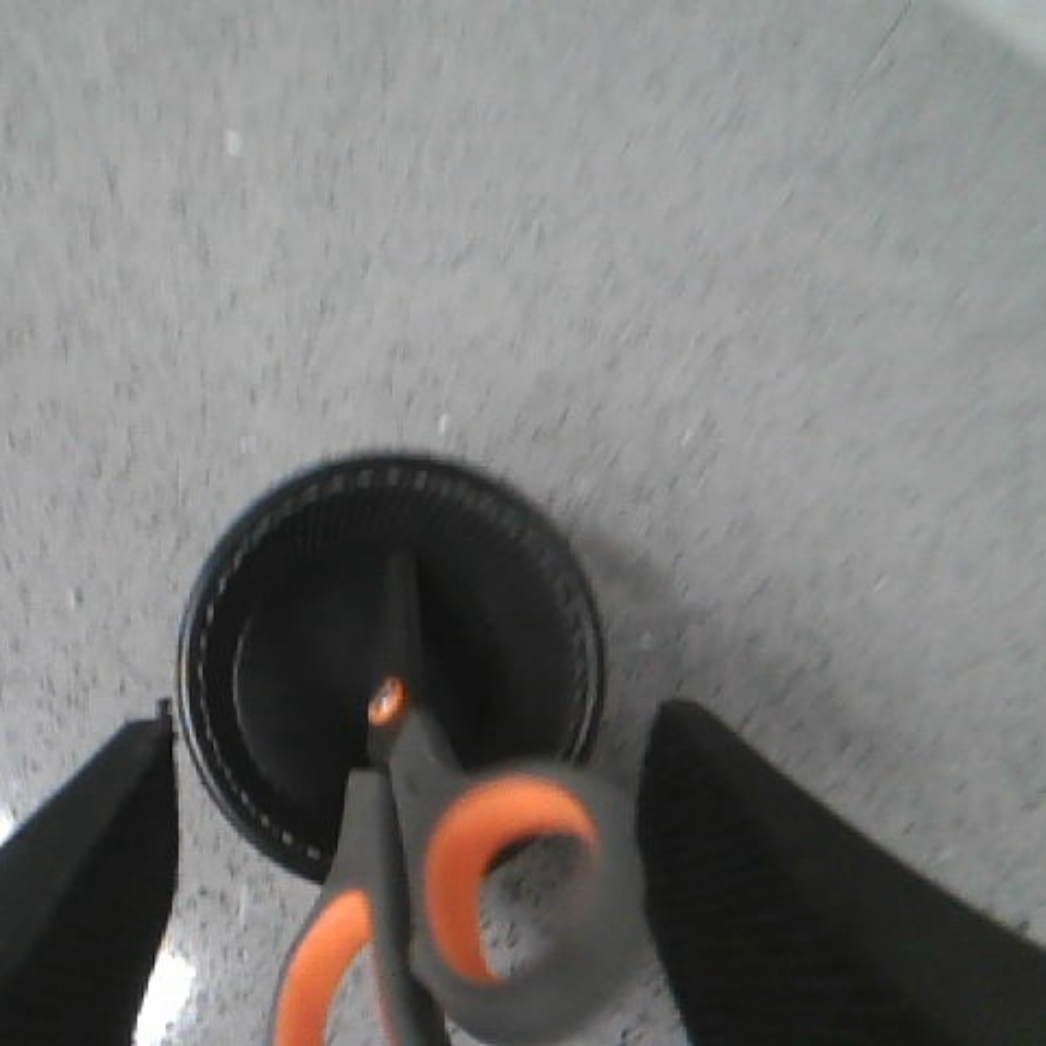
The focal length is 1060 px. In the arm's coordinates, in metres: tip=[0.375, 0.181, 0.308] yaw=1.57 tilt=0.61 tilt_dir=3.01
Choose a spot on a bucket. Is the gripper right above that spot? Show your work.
Bucket: at (260, 654)
Going straight down, the gripper lands at: (396, 785)
Offset right in the image ≈ -0.024 m
Offset up in the image ≈ 0.027 m
Image right, in the arm's axes = (cos(yaw), sin(yaw)) = (cos(1.57), sin(1.57)) = (0.001, 1.000)
Image up, in the arm's axes = (-sin(yaw), cos(yaw)) = (-1.000, 0.001)
Move = offset right * image right + offset up * image up = -0.024 * (0.001, 1.000) + 0.027 * (-1.000, 0.001) = (-0.027, -0.024) m
New position = tip + move = (0.375, 0.181) + (-0.027, -0.024) = (0.348, 0.157) m
Distance to move = sqrt((-0.027)^2 + (-0.024)^2) = 0.036 m
Lined up (within 0.02 m)? 0.036 >= 0.02, so no
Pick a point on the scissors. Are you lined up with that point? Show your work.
Scissors: at (465, 894)
Going straight down, the gripper lands at: (396, 785)
Offset right in the image ≈ 0.007 m
Offset up in the image ≈ -0.014 m
Image right, in the arm's axes = (cos(yaw), sin(yaw)) = (cos(1.57), sin(1.57)) = (0.001, 1.000)
Image up, in the arm's axes = (-sin(yaw), cos(yaw)) = (-1.000, 0.001)
Move = offset right * image right + offset up * image up = 0.007 * (0.001, 1.000) + (-0.014) * (-1.000, 0.001) = (0.014, 0.007) m
New position = tip + move = (0.375, 0.181) + (0.014, 0.007) = (0.389, 0.188) m
Distance to move = sqrt(0.014^2 + 0.007^2) = 0.016 m
Lined up (within 0.02 m)? 0.016 < 0.02, so yes
